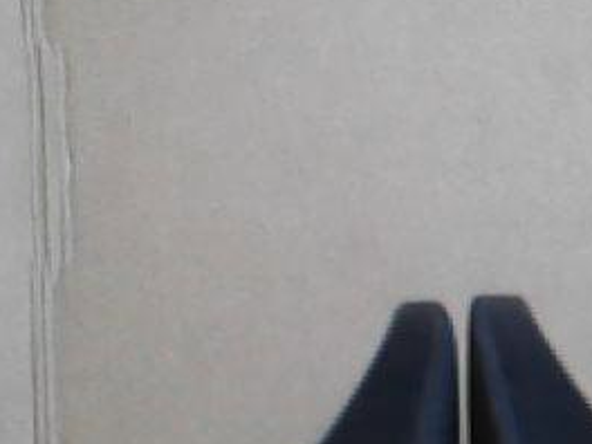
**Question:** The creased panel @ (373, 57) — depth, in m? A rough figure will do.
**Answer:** 0.30

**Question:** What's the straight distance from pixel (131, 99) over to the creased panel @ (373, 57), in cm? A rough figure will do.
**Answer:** 7

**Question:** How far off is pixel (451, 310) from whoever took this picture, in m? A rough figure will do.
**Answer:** 0.27

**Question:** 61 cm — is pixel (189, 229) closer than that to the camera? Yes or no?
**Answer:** yes

